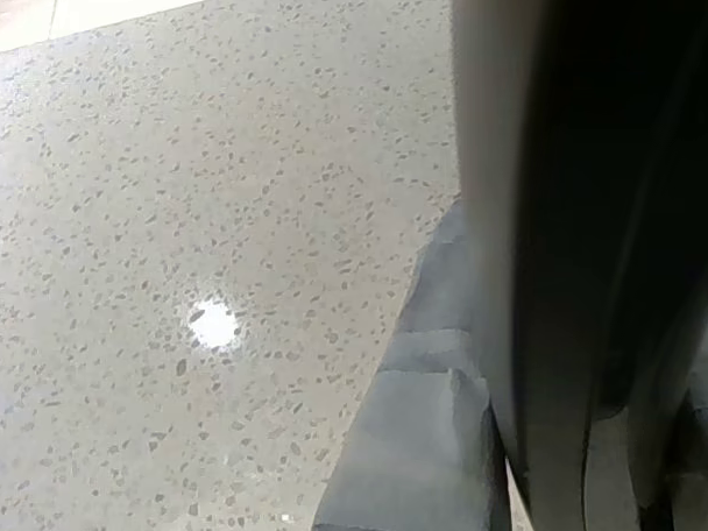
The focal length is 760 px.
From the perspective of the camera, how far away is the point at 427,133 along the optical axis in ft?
1.092

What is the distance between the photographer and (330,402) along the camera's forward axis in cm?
27.3

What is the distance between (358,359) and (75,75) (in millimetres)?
252

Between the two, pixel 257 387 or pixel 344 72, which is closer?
pixel 257 387

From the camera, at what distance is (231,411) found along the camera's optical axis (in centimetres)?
28.4

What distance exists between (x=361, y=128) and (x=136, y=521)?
0.595ft

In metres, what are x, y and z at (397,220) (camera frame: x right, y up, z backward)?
(0.019, 0.018, -0.309)

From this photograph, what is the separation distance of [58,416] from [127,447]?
1.37 inches

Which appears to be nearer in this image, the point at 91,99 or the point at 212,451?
the point at 212,451

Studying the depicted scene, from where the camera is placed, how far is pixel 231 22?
0.424m

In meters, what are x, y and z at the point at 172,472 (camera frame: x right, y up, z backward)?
(-0.060, -0.071, -0.278)

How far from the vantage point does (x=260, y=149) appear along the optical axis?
1.177 feet

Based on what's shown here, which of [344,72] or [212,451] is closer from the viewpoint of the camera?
[212,451]

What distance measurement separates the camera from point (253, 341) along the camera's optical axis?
0.978 ft

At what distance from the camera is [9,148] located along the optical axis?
412 mm

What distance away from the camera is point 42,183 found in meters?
0.389

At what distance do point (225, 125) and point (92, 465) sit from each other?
0.539ft

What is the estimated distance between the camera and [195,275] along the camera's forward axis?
1.071 ft

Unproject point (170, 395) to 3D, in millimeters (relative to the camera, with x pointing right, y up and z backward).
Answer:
(-65, -48, -297)

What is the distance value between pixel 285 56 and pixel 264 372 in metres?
0.178

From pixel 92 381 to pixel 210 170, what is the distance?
10.5cm
